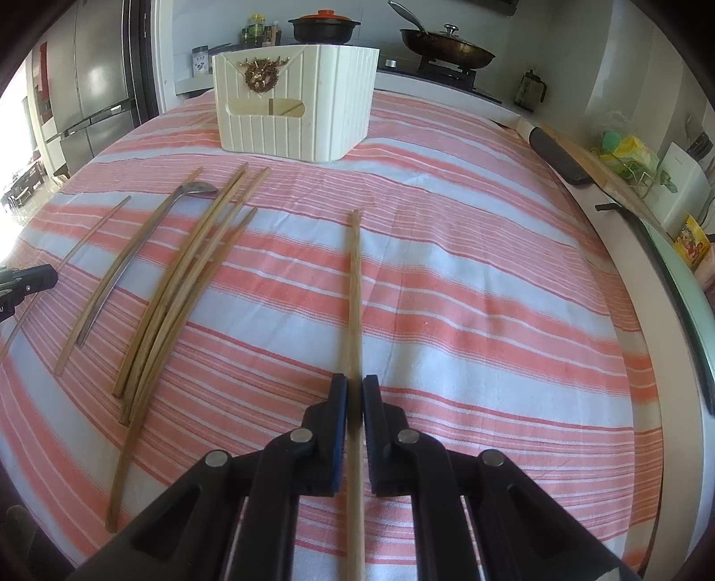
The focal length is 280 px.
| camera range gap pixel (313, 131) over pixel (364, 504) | 12.3 cm |
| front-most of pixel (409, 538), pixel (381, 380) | Pixel (409, 538) |
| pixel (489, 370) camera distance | 13.7 cm |
